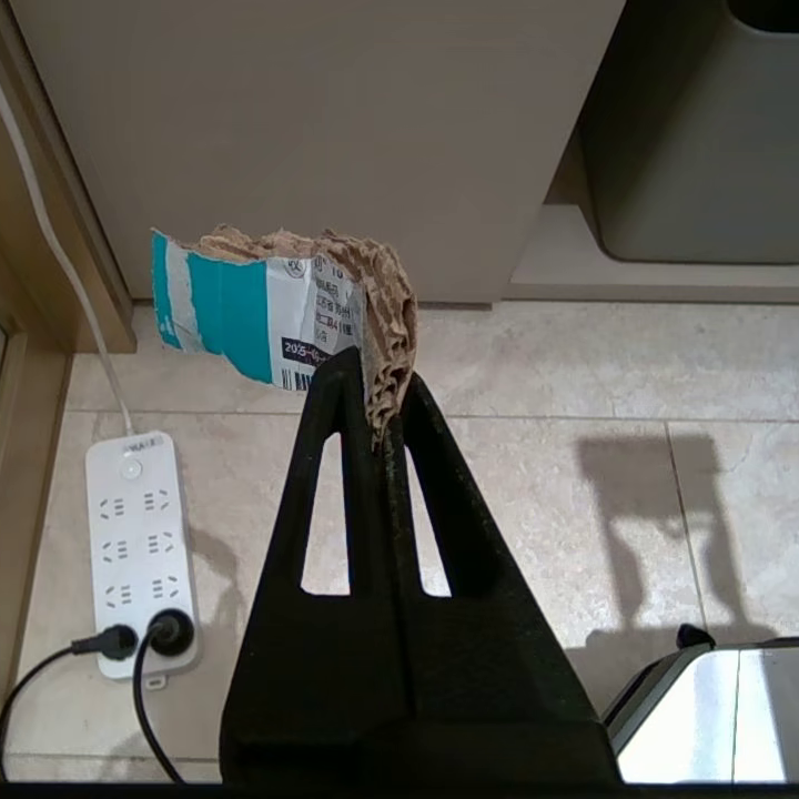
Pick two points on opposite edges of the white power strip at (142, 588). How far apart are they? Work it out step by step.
Actual span ≈ 23.0 cm
Edges: (123, 437), (154, 676)
Span in pixels = √((154 - 123)² + (676 - 437)²) = 241 px
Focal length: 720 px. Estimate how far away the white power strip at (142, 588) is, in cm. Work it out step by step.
Distance = focal length × actual span / span in pixels = 720 × 23.0 / 241 = 68.7 cm
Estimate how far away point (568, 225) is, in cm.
81.7
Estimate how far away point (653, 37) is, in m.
0.635
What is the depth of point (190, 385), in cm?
78.5
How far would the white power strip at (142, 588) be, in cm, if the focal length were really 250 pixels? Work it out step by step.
Distance = focal length × actual span / span in pixels = 250 × 23.0 / 241 = 23.9 cm
